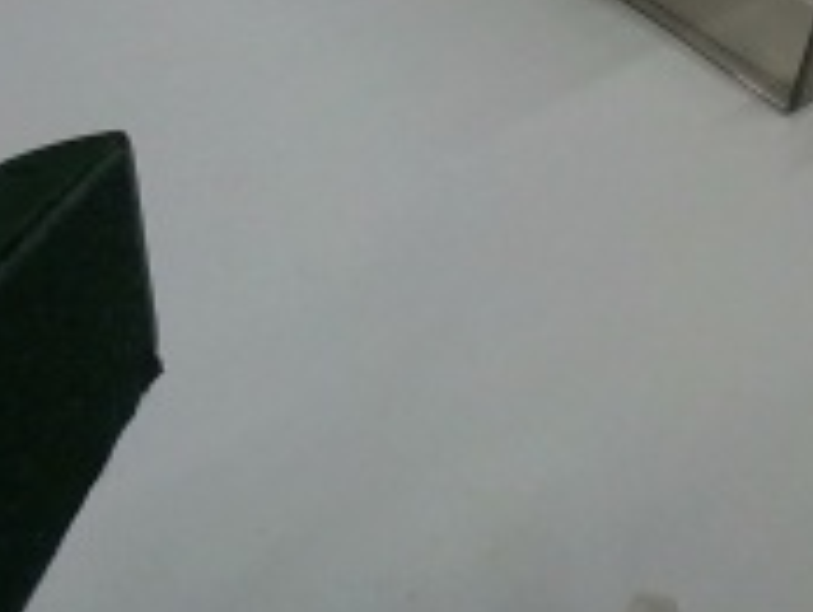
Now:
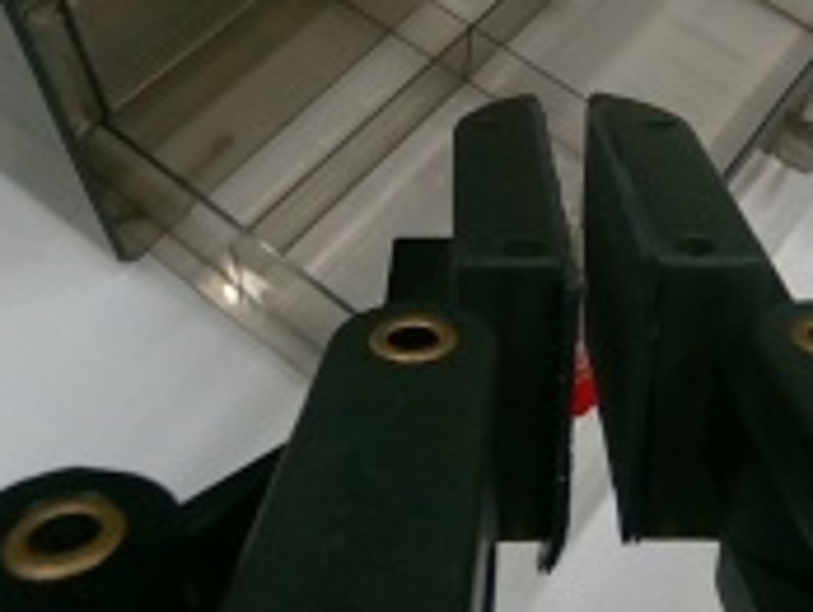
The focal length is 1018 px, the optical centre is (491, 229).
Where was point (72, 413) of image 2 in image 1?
[518, 35]
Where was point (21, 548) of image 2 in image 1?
on the gripper
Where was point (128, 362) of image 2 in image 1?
[555, 18]
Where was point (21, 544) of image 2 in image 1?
on the gripper
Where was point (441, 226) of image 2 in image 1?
out of view
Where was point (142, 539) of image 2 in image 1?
on the gripper
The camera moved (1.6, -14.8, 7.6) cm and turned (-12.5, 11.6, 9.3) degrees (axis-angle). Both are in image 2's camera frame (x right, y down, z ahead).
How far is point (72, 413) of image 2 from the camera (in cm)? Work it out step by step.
Match in image 1: (518, 35)
Lens distortion: small
Without the rotation = (518, 35) rotated by (12.5, -11.6, -9.3) degrees = (250, -200)
Shift in y = -200 - 413 = -613 px
Pixels from centre = -200 - 229 = -429 px
Depth = (focal length * move down - pixels from centre * move ahead) / shift = (1018 * (-14.8) - (-429) * 7.6) / (-613) = (-15066.4 - (-3260.4)) / (-613) = -11806 / (-613) = 19.3 cm
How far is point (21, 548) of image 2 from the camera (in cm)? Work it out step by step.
Match in image 1: it moves with the camera, so can't triangulate
Depth by eye: about 5.9 cm
